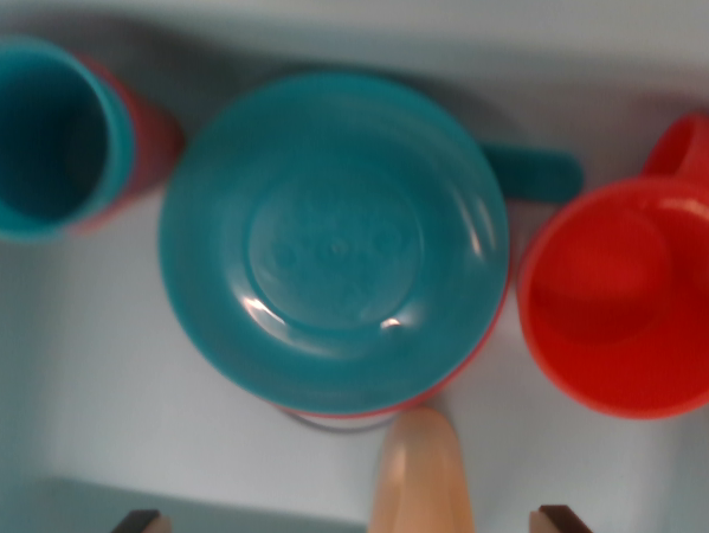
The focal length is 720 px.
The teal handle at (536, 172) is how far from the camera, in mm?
About 210mm.

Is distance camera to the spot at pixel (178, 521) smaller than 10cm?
No.

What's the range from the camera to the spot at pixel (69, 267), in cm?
Its depth is about 22.0cm.

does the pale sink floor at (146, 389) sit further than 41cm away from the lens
No.

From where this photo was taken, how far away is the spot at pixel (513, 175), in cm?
Close to 21.1cm.

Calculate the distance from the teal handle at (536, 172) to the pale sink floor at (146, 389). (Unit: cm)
The distance is about 13.6cm.

